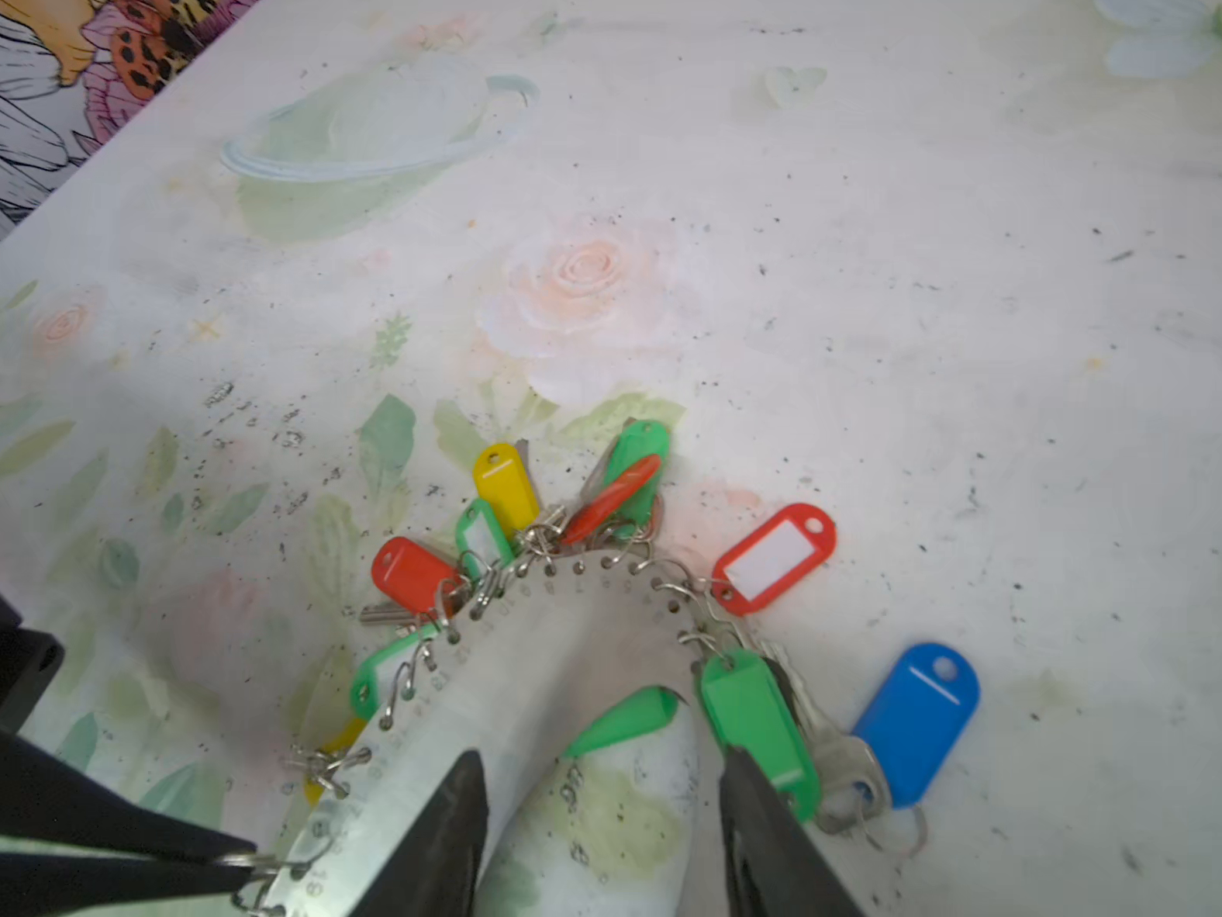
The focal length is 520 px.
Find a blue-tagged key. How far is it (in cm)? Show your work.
Pixel: (919, 711)
Endpoints: (882, 769), (959, 654)
Span in pixels = √((959 − 882)² + (769 − 654)²) = 138 px
Physical span ≈ 4.0 cm
Depth = focal length × physical span / span in pixels = 520 × 4.0 / 138 = 15.1 cm
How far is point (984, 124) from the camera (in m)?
0.248
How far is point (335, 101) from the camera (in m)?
0.412
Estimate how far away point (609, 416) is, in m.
0.228
